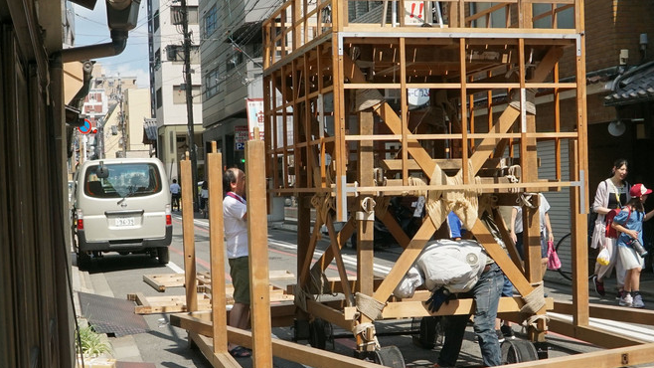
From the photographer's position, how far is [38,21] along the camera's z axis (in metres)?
4.65

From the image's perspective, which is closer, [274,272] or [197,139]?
[274,272]

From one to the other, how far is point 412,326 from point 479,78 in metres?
2.85

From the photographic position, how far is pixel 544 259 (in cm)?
1215

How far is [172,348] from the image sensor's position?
9.89 meters

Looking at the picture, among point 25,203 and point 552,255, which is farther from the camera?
point 552,255

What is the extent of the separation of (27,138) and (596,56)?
46.0 ft

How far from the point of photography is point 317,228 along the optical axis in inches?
324

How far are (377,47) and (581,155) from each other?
6.50ft

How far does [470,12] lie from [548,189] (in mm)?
14682

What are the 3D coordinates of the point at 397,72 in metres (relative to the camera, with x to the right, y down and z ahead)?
(0.68, -1.08, 8.69)

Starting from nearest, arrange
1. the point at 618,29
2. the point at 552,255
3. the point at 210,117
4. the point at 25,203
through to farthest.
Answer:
the point at 25,203
the point at 552,255
the point at 618,29
the point at 210,117

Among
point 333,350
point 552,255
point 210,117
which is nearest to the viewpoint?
point 333,350

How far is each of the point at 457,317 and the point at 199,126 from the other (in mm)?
59626

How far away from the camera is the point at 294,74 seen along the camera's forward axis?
830cm

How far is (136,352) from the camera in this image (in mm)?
9545

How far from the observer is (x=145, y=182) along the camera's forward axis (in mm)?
18346

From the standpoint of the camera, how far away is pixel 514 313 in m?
7.80

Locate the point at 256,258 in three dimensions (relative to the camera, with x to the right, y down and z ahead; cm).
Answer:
(-45, 47, 575)

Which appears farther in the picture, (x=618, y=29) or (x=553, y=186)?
(x=618, y=29)

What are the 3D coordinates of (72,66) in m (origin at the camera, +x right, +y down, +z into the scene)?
(-2.61, -1.21, 9.31)

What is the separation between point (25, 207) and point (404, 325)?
7.57 m

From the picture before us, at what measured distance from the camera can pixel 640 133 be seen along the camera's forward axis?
16.2m
